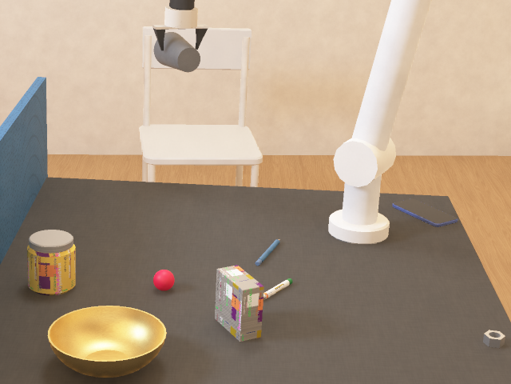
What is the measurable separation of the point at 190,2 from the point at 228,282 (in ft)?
2.536

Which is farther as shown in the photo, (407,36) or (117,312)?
(407,36)

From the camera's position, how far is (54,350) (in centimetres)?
167.6

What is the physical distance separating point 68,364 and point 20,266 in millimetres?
465

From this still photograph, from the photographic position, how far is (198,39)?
2421 millimetres

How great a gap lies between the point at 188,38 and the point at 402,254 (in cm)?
208.5

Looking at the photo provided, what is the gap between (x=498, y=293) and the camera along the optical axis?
4006mm

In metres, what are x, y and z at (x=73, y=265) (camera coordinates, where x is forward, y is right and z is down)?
(1.979, -0.337, 0.136)

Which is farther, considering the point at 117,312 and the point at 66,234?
the point at 66,234

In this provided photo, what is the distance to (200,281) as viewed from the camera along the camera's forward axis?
206.1cm

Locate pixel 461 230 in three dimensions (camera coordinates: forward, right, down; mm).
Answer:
(2383, 459, 85)

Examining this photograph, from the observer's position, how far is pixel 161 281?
1.990 meters

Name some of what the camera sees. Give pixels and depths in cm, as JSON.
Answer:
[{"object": "bowl", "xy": [106, 340], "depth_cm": 179.8}, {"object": "pen", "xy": [267, 252], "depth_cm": 218.5}]

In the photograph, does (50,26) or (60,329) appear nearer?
(60,329)

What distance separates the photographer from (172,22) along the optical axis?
2.359m

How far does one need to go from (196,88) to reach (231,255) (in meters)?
3.119

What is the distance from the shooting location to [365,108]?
2.203 m

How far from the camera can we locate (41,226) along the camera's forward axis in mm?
2277
